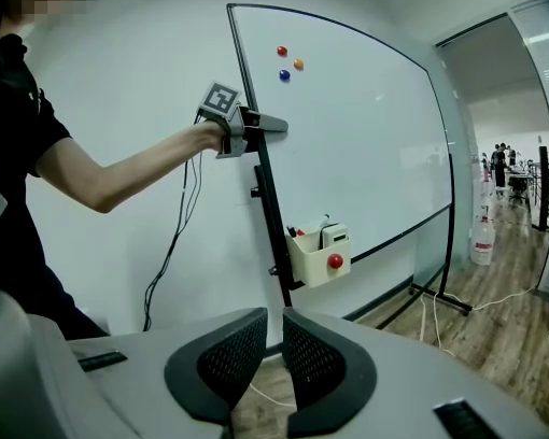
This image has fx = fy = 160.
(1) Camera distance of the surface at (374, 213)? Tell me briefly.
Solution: Depth: 52.6 centimetres.
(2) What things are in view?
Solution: Whiteboard, magnets, holder box, person, cables, bottle, gripper fingers
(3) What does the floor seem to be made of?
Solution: Wood or wood-look planks
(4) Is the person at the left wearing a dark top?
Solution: Yes, it's black
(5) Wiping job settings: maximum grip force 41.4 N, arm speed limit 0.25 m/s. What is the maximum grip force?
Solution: 41.4 N
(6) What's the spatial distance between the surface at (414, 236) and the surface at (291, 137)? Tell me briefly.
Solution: Best guess: 140.2 centimetres.
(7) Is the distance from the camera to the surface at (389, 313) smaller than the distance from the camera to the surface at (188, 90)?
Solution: No
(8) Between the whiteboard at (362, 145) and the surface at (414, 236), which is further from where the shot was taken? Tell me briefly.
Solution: I'd go with the surface at (414, 236).
